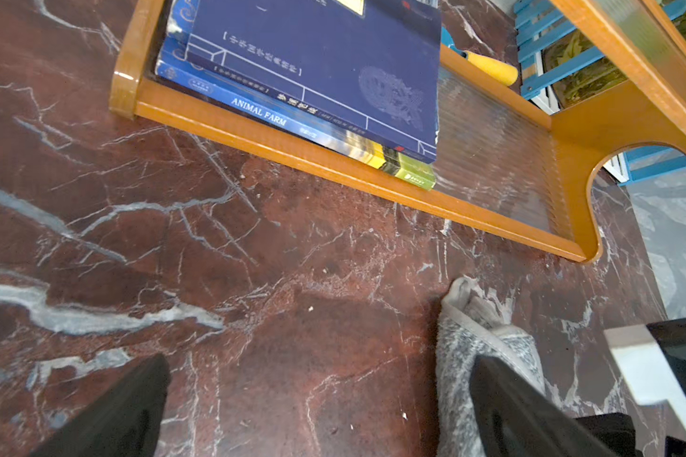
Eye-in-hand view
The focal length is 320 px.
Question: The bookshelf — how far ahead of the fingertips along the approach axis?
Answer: 305 mm

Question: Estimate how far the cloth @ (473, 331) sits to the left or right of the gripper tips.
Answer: right by 113 mm

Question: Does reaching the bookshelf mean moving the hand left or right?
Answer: right

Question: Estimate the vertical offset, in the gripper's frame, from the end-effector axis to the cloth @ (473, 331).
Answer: down by 101 mm

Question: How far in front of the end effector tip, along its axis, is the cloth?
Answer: 102 mm

